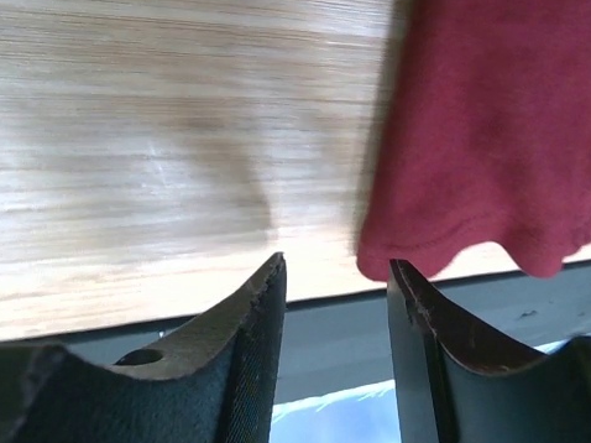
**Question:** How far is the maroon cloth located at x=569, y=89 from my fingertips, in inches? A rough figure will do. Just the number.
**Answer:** 3

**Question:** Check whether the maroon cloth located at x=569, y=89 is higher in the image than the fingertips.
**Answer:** yes

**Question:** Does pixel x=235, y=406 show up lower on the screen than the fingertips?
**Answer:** yes

